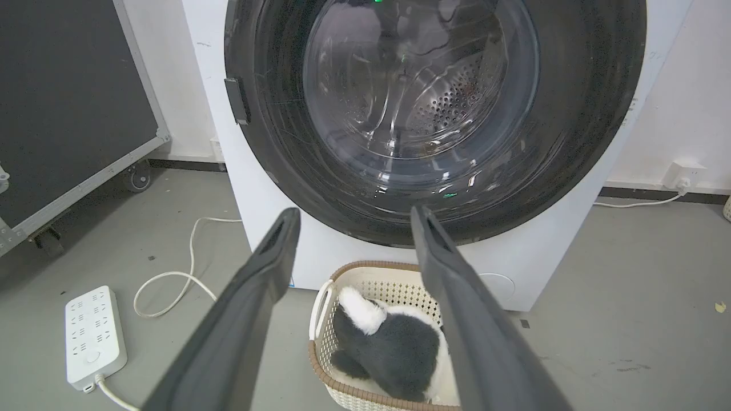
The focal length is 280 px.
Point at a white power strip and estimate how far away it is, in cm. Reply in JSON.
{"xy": [94, 331], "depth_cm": 56.6}
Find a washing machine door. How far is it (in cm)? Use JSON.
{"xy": [582, 115], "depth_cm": 32.2}
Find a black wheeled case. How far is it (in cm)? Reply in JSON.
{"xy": [69, 103], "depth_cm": 72.5}
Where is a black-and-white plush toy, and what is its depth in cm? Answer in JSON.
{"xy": [394, 349], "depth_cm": 44.9}
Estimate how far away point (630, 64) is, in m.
0.279
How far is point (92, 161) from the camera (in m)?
0.813
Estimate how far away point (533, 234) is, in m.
0.472
